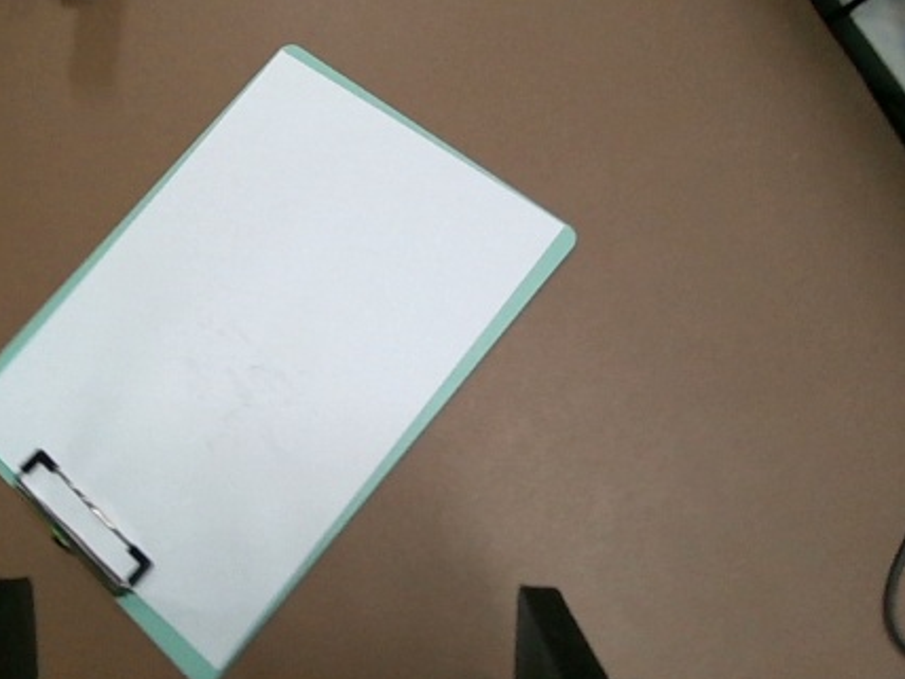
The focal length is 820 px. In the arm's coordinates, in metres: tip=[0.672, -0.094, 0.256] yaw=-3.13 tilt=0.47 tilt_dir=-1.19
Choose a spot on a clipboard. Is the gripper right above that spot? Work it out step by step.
Clipboard: pixel (231, 375)
Where the gripper would land: (408, 587)
Gap right in the image: about -0.094 m
Gap up in the image: about 0.113 m
Image right, in the arm's axes = (cos(yaw), sin(yaw)) = (cos(-3.13), sin(-3.13)) = (-1.000, -0.012)
Image up, in the arm's axes = (-sin(yaw), cos(yaw)) = (0.012, -1.000)
Move = gap right * image right + gap up * image up = -0.094 * (-1.000, -0.012) + 0.113 * (0.012, -1.000) = (0.095, -0.112) m
Target = tip + move = (0.672, -0.094) + (0.095, -0.112) = (0.767, -0.206) m
Length of the move = sqrt(0.095^2 + (-0.112)^2) = 0.147 m
Lined up (within 0.02 m)? 0.147 >= 0.02, so no
